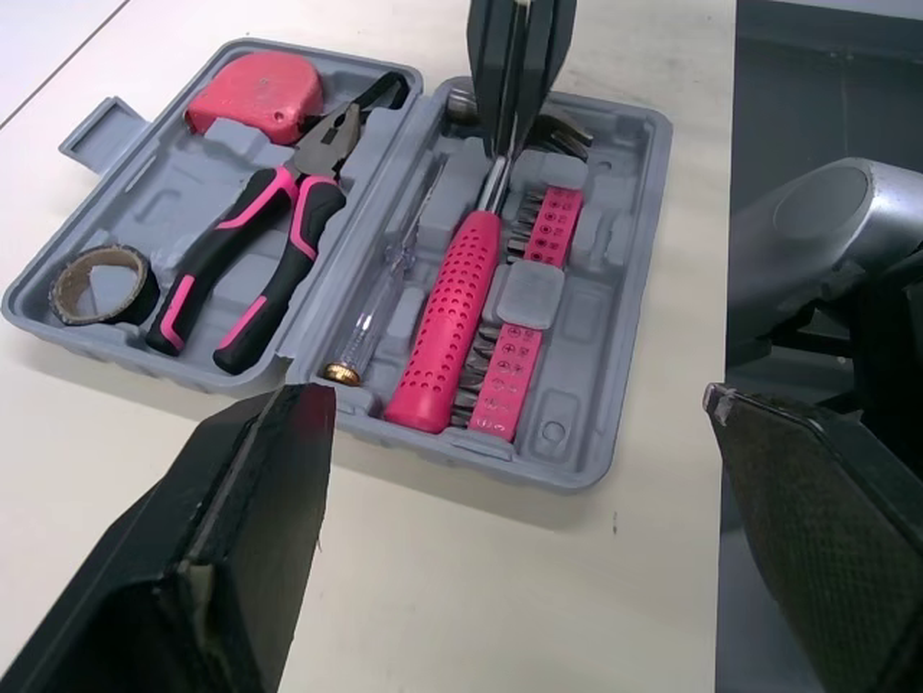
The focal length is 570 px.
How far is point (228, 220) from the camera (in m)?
0.246
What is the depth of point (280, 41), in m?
0.342
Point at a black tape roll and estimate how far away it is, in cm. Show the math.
Location: (72, 282)
Edge pixels: (52, 286), (156, 283)
Apparent size = √((156 - 52)² + (286 - 283)²) = 104 px
Actual size ≈ 4.1 cm
Depth = focal length × actual size / apparent size = 570 × 4.1 / 104 = 22.5 cm
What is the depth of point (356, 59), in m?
0.299
